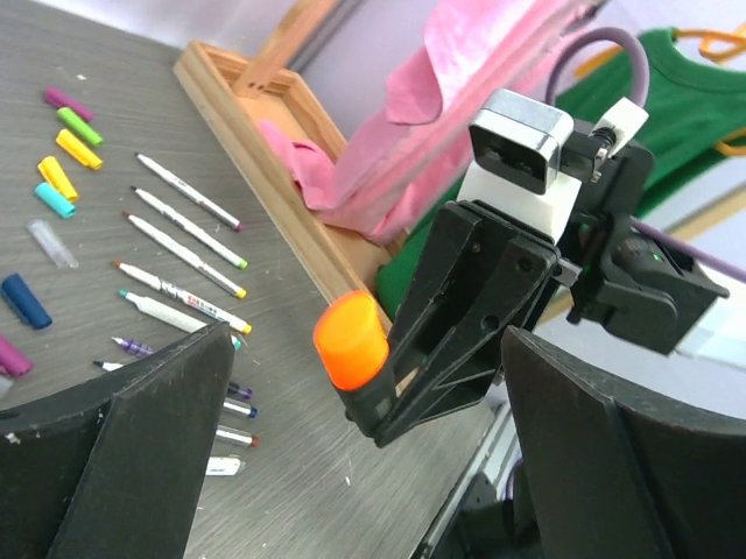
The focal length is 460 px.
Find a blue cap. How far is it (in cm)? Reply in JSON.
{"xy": [16, 294], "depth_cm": 30.7}
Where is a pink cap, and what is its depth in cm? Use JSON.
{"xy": [55, 98], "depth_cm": 42.7}
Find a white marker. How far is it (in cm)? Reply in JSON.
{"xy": [161, 171], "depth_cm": 47.7}
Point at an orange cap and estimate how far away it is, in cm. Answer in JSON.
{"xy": [351, 342], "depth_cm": 15.7}
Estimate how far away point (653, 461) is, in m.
0.07
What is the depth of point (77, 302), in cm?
34.4
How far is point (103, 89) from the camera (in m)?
0.49
